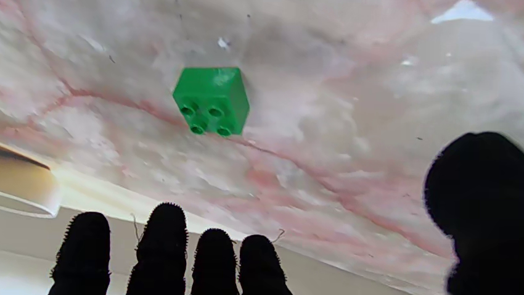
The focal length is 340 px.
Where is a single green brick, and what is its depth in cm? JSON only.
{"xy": [212, 99], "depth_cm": 17.0}
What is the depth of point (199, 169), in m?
0.290
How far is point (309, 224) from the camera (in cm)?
32.5
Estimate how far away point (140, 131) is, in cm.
26.3
